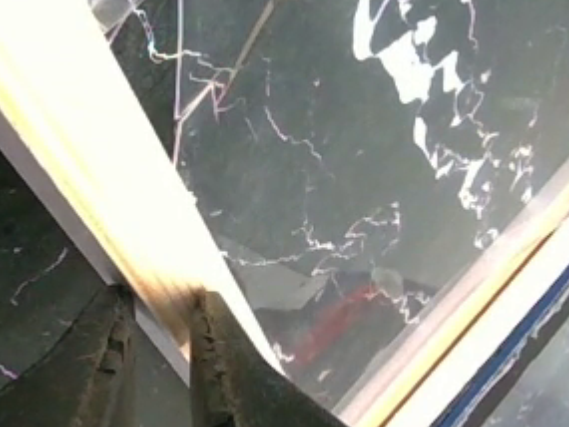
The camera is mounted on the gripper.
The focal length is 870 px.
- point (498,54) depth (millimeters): 233
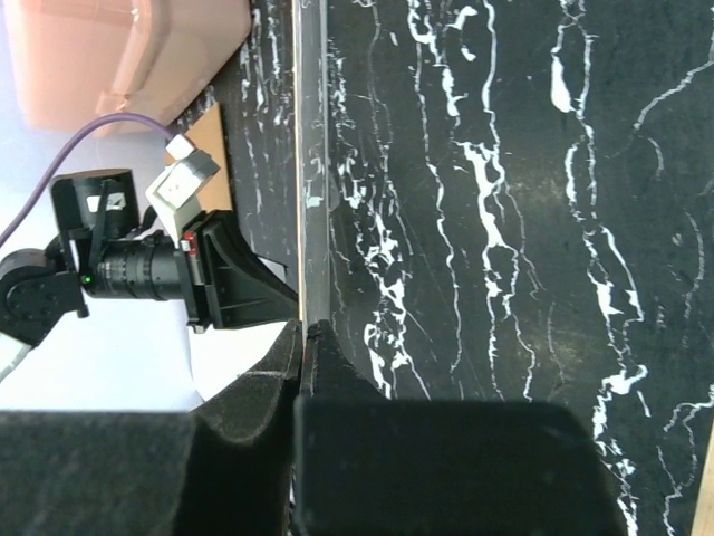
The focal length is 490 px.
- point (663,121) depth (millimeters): 198
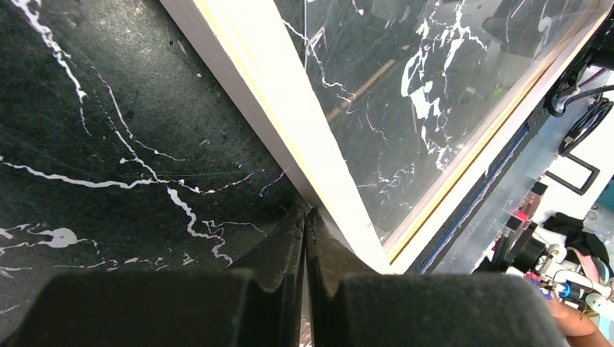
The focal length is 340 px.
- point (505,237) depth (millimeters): 836
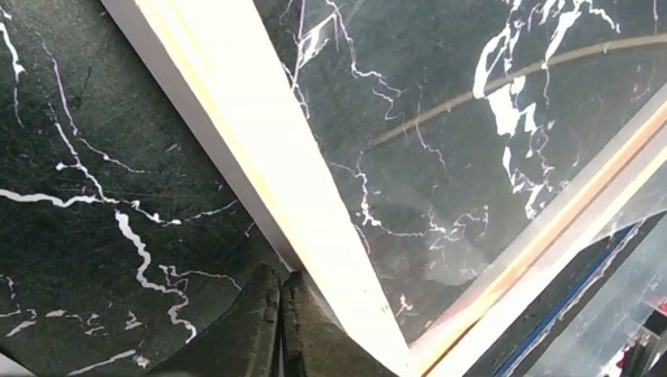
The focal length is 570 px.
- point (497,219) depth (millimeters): 244
